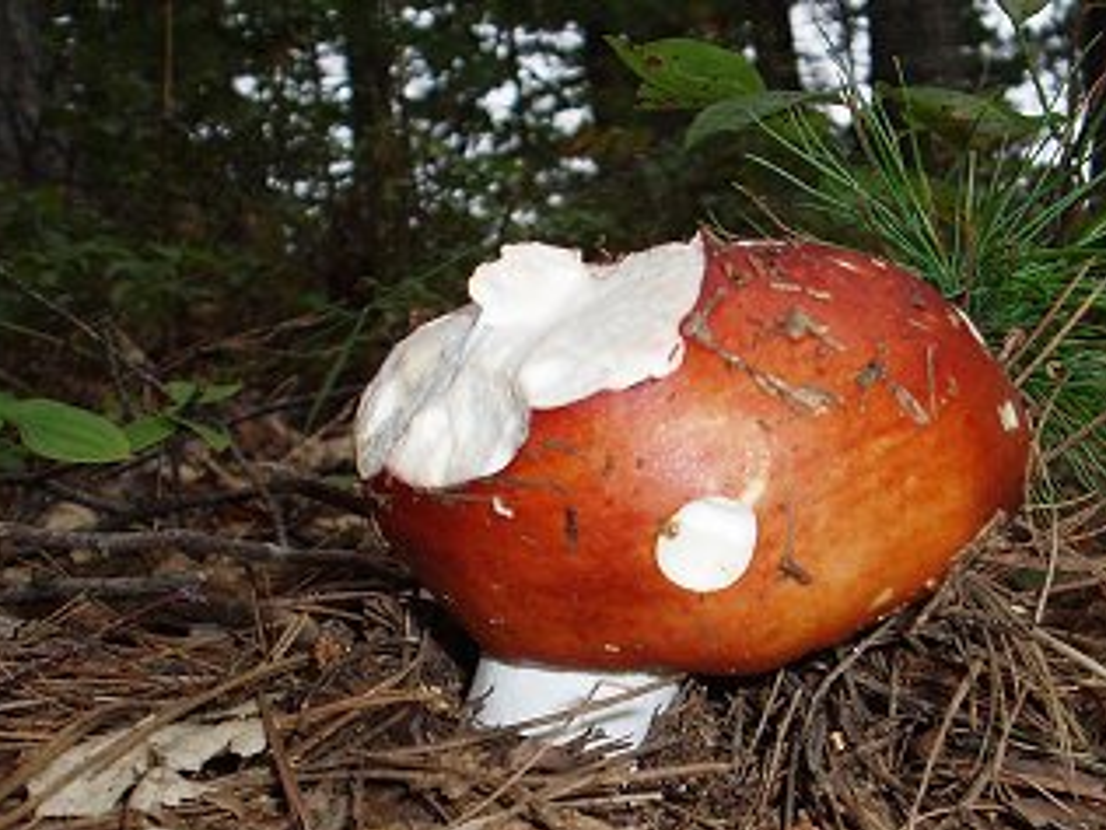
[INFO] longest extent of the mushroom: 11 centimeters
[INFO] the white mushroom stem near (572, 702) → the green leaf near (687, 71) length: 13 centimeters
